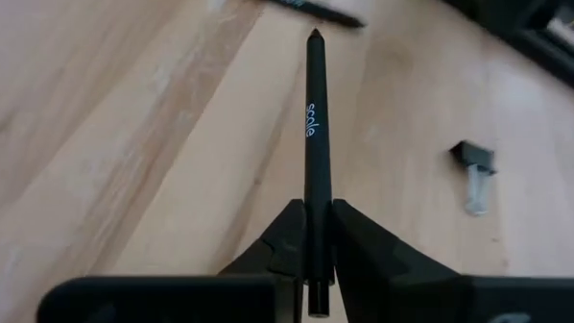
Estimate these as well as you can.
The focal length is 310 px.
what is distance of the slim black pen at (315, 167) to the camera
=> 11 cm
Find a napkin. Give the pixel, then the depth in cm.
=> not in this picture
